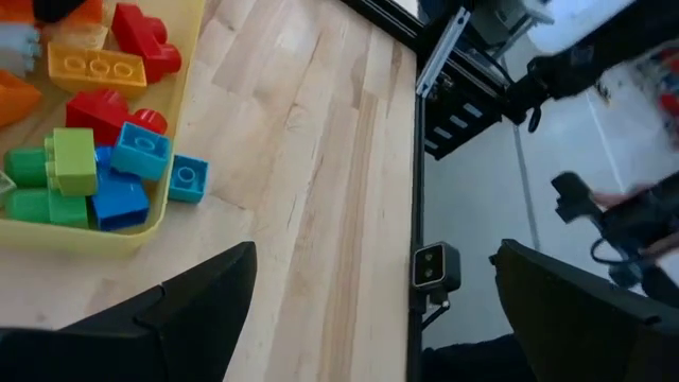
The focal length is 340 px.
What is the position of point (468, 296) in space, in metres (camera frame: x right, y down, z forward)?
(0.591, 0.477, 1.606)

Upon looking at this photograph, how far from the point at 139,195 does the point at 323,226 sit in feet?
0.56

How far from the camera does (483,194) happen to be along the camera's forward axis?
6.747 ft

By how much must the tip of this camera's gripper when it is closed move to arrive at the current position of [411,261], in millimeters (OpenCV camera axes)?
(69, 57, 284)

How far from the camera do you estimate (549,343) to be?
3.14 inches

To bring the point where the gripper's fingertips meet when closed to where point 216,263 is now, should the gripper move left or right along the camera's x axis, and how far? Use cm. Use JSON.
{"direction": "left", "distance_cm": 4.2}

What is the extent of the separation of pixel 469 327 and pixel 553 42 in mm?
3468

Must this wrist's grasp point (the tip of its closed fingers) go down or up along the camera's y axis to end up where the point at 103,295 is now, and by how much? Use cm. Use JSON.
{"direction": "down", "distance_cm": 5.0}

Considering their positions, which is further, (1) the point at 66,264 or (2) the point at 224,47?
(2) the point at 224,47

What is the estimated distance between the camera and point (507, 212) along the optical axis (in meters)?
2.11

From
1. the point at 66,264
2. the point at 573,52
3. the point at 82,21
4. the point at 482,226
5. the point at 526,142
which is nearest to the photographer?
the point at 66,264

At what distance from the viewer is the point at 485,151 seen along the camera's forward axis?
2.30m

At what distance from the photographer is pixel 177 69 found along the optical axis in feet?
1.07

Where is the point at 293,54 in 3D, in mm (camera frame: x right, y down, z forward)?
(-64, -183, 448)

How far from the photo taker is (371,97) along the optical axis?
0.50m

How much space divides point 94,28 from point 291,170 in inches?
8.24

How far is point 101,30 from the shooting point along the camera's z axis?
11.54 inches

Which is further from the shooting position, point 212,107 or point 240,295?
point 212,107

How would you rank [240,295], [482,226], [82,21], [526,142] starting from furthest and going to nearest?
1. [526,142]
2. [482,226]
3. [82,21]
4. [240,295]

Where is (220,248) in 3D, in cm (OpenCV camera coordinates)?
(-10.4, 4.6, 29.1)

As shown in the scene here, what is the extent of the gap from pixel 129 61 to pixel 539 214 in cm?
253.1

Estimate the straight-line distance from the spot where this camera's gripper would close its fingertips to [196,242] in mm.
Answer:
218

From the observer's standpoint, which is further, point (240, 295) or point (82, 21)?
point (82, 21)

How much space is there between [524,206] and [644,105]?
4751mm

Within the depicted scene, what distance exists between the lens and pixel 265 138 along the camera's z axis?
1.199ft

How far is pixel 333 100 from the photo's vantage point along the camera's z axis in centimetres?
45.0

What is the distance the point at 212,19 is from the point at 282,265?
0.30 meters
